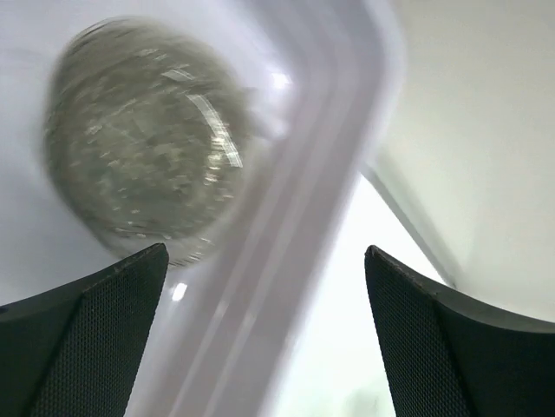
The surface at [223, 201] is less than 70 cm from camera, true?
Yes.
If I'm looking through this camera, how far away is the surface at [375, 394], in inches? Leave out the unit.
22.8
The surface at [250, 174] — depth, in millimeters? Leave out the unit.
302
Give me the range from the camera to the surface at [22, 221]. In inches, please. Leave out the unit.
8.1
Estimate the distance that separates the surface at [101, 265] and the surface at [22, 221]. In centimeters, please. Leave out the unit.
5.5
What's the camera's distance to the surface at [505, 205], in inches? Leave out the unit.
18.0
